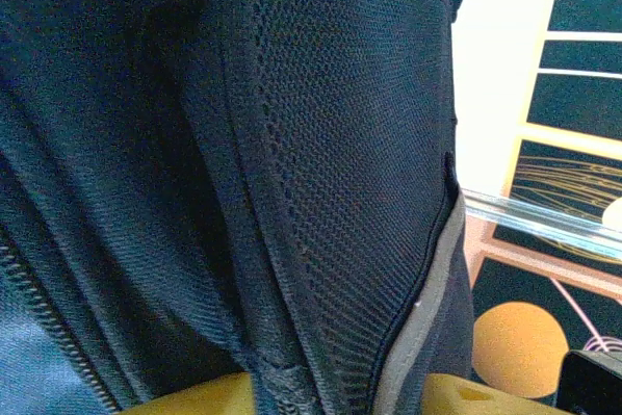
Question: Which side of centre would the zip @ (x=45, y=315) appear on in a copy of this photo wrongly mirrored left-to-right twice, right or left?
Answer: left

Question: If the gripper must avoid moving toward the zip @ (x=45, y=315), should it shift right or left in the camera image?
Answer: right

